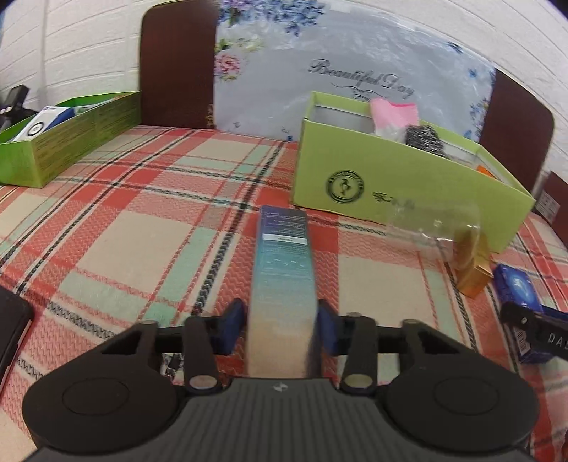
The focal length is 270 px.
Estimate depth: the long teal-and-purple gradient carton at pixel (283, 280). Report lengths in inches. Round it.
About 6 in.
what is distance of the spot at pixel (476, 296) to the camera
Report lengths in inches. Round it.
About 7 in.
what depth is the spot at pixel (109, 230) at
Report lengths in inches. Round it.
About 8 in.
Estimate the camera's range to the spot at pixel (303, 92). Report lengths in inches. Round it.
About 15 in.
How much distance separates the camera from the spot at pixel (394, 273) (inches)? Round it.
About 8 in.
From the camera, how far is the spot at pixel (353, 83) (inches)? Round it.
About 14 in.
